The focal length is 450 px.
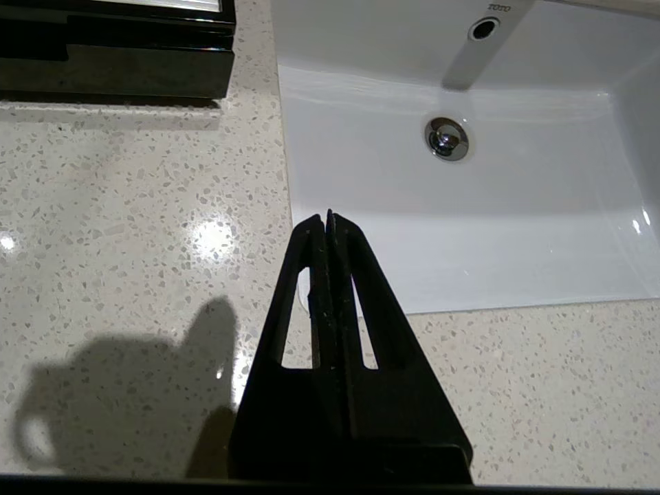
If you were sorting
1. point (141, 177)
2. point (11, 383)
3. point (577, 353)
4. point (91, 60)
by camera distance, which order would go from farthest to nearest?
point (577, 353)
point (141, 177)
point (91, 60)
point (11, 383)

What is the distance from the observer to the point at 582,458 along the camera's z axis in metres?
0.30

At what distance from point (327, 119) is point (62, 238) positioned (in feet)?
1.06

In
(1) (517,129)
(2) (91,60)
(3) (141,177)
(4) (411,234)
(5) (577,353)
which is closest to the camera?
(2) (91,60)

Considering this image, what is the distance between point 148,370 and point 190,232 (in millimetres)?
83

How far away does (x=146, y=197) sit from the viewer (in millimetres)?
260

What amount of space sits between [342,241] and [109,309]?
0.18m

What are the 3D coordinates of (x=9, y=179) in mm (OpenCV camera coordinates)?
(-181, -39, 236)

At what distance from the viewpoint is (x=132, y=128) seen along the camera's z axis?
10.63 inches

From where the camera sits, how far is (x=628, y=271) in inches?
21.67

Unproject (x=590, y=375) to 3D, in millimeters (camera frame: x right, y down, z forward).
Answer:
(180, 89, 324)

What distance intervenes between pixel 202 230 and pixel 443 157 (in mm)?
359

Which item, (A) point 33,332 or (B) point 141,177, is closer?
(A) point 33,332

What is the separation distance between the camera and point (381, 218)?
18.85 inches

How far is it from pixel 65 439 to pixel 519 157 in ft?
1.80

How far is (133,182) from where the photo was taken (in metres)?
0.26

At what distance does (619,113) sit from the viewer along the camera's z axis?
0.60 meters

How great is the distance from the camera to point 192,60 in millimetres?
244

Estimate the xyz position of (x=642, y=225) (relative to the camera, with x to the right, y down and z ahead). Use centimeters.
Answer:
(37.2, -2.7, 56.7)

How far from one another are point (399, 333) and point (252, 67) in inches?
10.85

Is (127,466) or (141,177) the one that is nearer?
(127,466)

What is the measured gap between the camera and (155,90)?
26.4 centimetres

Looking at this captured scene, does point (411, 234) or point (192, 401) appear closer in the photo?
point (192, 401)
